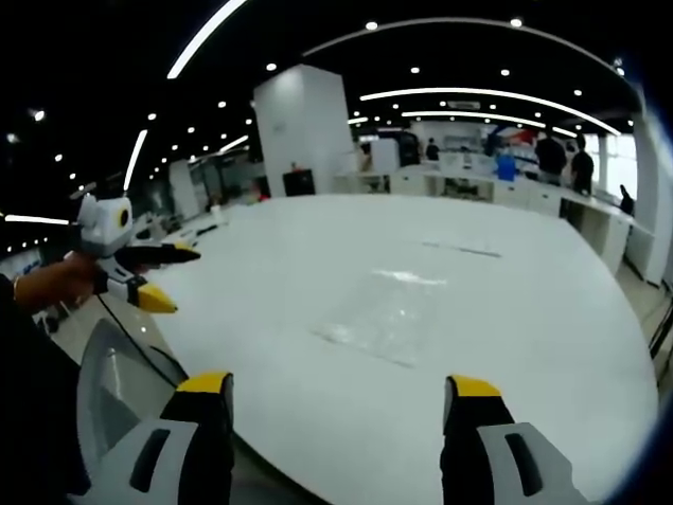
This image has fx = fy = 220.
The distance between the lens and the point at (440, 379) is 22.0 centimetres.
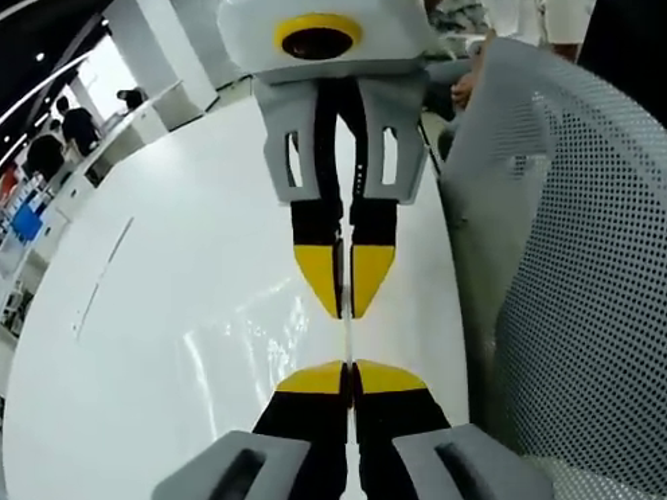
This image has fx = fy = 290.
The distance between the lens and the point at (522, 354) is 14.4 centimetres.
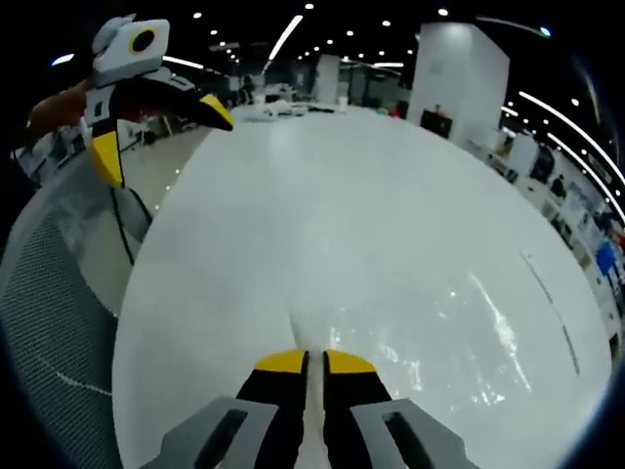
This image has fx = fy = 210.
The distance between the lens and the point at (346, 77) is 361.1 centimetres.
